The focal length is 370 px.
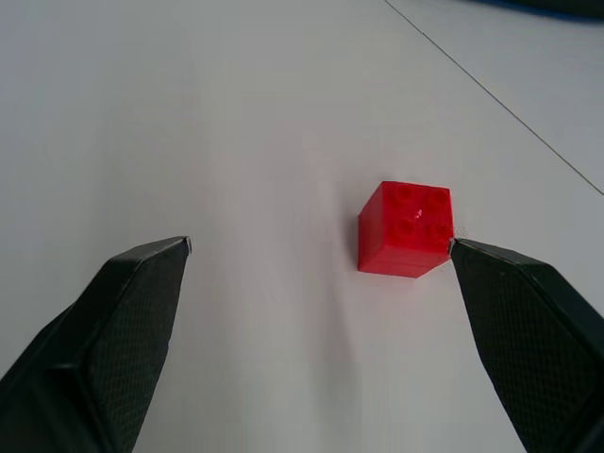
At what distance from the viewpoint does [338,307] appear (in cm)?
16.7

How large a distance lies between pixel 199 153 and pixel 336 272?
0.094 metres

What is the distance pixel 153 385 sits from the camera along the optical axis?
75 millimetres

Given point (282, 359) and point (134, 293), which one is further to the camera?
point (282, 359)

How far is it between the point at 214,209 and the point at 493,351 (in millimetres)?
136

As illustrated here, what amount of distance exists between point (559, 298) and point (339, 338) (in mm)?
107

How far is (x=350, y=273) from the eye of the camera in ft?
0.573

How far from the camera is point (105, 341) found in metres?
0.058

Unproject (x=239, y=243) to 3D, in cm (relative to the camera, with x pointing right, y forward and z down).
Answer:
(-2.7, 17.5, 0.8)

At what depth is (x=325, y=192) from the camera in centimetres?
19.3

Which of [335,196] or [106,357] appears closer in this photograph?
[106,357]

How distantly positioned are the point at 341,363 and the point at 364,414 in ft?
0.069

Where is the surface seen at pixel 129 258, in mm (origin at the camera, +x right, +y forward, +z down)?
(-33, 73, 6)

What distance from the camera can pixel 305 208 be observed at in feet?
0.615

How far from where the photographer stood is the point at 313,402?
0.146 metres

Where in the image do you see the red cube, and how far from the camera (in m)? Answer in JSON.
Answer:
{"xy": [406, 229], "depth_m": 0.148}

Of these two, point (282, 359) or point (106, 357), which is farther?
point (282, 359)

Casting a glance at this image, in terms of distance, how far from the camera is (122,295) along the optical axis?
6.3 cm
